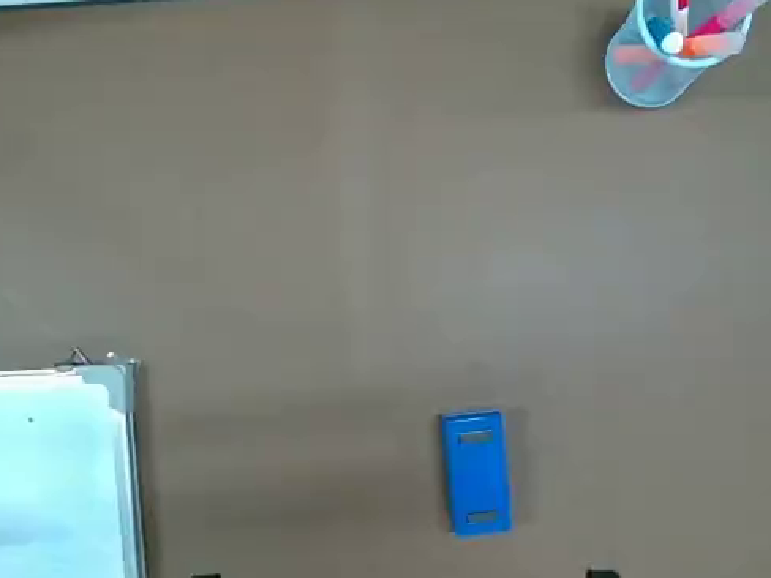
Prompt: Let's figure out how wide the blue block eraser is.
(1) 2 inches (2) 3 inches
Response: 1

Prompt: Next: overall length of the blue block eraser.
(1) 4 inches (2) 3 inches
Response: 1

